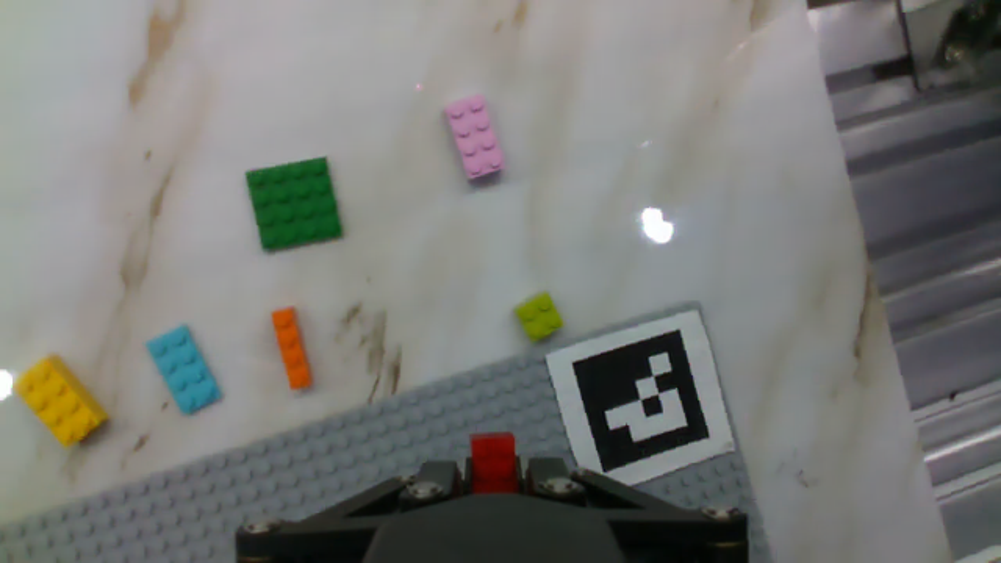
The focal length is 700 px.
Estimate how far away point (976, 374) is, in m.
0.337
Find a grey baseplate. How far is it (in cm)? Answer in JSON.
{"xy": [165, 518], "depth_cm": 28.6}
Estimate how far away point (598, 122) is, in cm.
31.6
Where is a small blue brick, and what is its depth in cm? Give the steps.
Pixel: (172, 349)
Opposite edges: (165, 334), (202, 406)
Apparent span = √((202 − 165)² + (406 − 334)²) = 81 px
True span ≈ 3.3 cm
Distance = focal length × true span / apparent span = 700 × 3.3 / 81 = 28.5 cm
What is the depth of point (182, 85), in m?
0.293
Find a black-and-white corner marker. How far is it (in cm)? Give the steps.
Pixel: (634, 376)
Opposite edges: (565, 425), (717, 380)
Apparent span = √((717 − 565)² + (425 − 380)²) = 159 px
True span ≈ 7.2 cm
Distance = focal length × true span / apparent span = 700 × 7.2 / 159 = 31.7 cm
